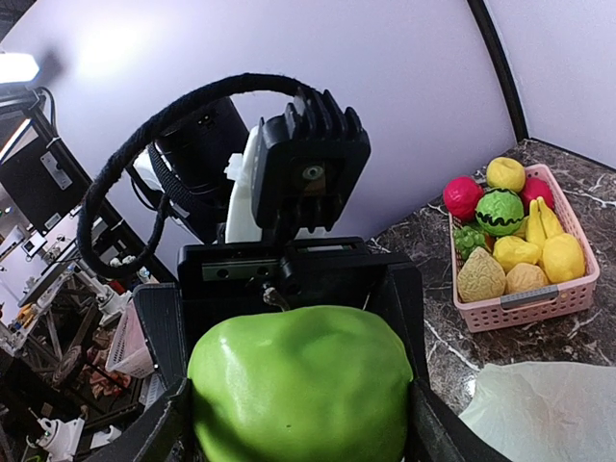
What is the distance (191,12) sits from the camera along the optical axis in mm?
539

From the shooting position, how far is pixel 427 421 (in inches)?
2.67

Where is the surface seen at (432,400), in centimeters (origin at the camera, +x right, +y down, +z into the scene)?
(3.5, 4.4, 7.3)

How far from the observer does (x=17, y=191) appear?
0.618m

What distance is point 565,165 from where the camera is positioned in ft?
1.824

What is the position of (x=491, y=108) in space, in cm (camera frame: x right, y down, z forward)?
(50.7, -32.4, 72.6)

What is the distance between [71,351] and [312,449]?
7.054 feet

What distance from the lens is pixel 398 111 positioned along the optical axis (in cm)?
69.8

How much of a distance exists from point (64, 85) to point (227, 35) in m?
0.378

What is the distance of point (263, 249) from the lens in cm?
16.6

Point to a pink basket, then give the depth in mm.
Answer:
(510, 310), 375 mm

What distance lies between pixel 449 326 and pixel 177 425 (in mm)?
493

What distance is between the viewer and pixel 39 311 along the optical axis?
2.508m

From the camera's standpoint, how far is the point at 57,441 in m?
0.593

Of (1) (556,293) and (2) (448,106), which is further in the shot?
(2) (448,106)

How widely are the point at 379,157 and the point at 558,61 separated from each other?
0.483 metres

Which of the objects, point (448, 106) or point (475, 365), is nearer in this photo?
point (475, 365)

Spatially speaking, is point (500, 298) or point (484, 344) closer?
point (500, 298)
